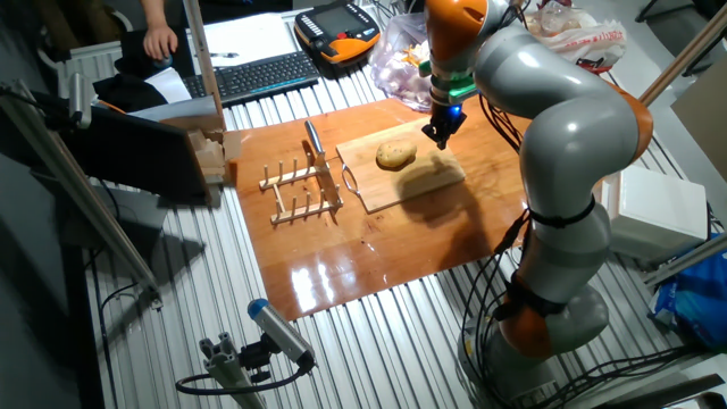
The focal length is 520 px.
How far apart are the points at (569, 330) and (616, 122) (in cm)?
39.7
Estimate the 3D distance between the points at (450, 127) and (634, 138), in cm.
55.6
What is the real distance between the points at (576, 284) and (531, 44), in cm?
42.4
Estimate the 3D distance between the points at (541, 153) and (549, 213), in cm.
11.4
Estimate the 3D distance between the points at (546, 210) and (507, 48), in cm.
29.3
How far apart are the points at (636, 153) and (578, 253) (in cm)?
18.7
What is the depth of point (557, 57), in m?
0.880
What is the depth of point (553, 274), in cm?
90.4
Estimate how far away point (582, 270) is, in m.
0.887
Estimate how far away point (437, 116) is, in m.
1.236
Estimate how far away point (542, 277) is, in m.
0.919
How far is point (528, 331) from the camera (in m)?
0.950
